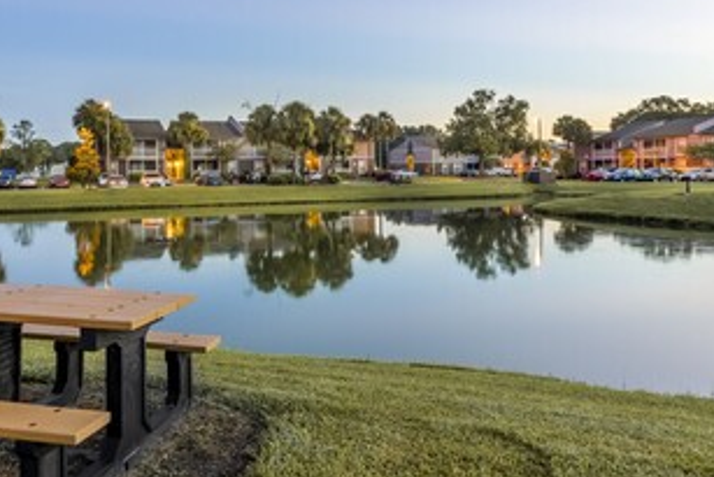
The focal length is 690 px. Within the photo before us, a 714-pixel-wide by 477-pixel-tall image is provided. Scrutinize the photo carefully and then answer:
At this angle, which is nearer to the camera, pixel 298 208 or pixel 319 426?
pixel 319 426

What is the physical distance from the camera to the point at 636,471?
13.7ft

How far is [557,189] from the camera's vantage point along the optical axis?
180 feet

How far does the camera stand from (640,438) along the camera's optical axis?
4979 millimetres

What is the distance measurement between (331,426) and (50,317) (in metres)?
1.98

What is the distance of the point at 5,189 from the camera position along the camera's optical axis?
47.7 meters

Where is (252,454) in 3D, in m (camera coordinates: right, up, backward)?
(-0.62, -1.20, -4.13)

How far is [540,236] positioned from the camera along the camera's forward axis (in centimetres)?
2852

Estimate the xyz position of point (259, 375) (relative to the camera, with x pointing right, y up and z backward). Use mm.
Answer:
(-908, -1198, -6410)

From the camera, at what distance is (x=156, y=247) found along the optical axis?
2351 centimetres

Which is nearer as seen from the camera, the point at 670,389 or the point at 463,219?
the point at 670,389

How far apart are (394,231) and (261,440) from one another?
25.9m

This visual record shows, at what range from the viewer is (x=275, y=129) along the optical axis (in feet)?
219

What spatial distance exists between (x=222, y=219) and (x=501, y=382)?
28703 mm

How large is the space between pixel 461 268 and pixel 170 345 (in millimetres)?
15615

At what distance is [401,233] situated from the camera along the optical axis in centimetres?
2916

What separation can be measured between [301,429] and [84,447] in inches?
51.8

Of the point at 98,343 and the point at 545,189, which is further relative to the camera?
the point at 545,189

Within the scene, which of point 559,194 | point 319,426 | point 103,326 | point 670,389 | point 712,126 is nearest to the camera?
point 103,326

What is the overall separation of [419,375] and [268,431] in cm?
346

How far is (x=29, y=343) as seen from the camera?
8.02 metres

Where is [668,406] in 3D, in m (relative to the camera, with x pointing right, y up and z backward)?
(2.81, -1.48, -7.19)

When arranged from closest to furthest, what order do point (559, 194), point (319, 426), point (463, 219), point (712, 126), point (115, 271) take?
1. point (319, 426)
2. point (115, 271)
3. point (463, 219)
4. point (559, 194)
5. point (712, 126)
